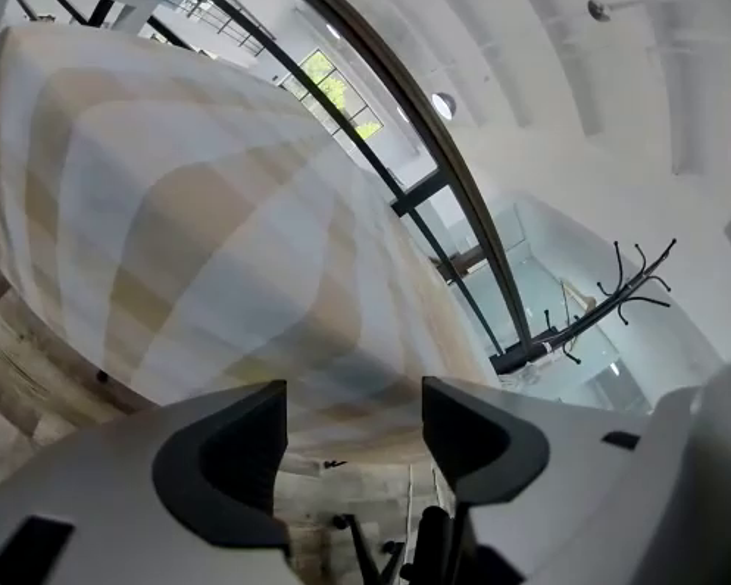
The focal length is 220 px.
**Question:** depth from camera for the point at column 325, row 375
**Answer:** About 11 cm.

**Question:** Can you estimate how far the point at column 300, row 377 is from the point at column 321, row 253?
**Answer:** About 7 cm.

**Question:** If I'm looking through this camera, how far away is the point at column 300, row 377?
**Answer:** About 11 cm.

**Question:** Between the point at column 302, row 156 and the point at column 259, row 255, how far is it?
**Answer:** About 17 cm.

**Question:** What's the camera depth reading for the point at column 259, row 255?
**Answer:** About 8 cm.

